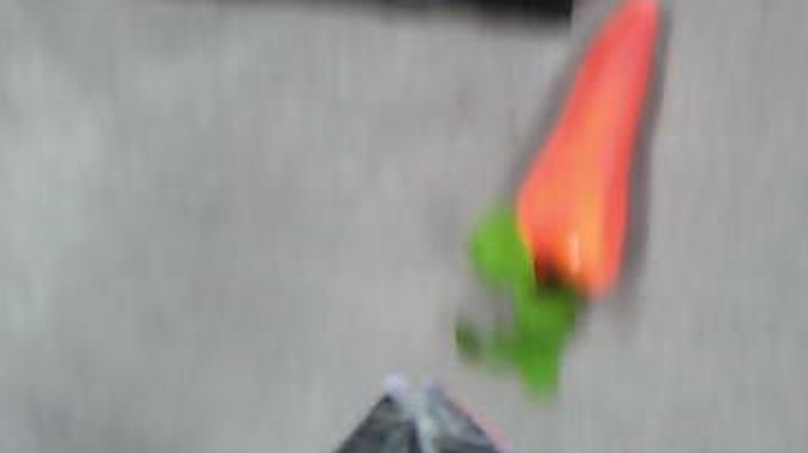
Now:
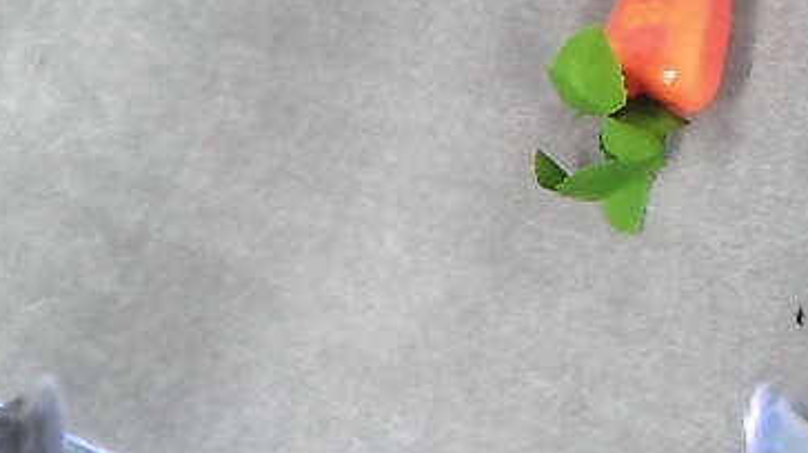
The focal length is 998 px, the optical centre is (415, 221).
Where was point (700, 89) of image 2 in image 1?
[603, 265]
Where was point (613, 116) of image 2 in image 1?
[525, 289]
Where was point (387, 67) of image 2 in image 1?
[314, 248]
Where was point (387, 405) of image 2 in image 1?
out of view
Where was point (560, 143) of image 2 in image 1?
[478, 317]
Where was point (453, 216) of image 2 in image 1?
[379, 388]
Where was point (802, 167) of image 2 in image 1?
[700, 336]
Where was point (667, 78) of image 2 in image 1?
[572, 256]
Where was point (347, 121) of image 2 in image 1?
[276, 299]
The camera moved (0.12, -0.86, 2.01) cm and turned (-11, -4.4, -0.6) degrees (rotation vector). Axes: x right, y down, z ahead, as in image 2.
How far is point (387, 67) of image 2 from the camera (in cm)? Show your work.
Match in image 1: (314, 248)
Lens distortion: small
With the camera's turn undone = (314, 248) rotated by (11, 4.4, 0.6) degrees = (391, 54)
Shift in y = 54 − 67 = -13 px
Pixels from centre = 54 − 221 = -167 px
Depth = (focal length × move down − pixels from centre × move ahead) ÷ shift = (998 × (-0.86) − (-167) × 2.01) ÷ (-13) = (-858.28 − (-335.67)) ÷ (-13) = -522.61 ÷ (-13) = 40.2 cm
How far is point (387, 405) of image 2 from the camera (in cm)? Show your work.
Match in image 1: out of view, so can't triangulate
Estimated depth ≈ 36.3 cm
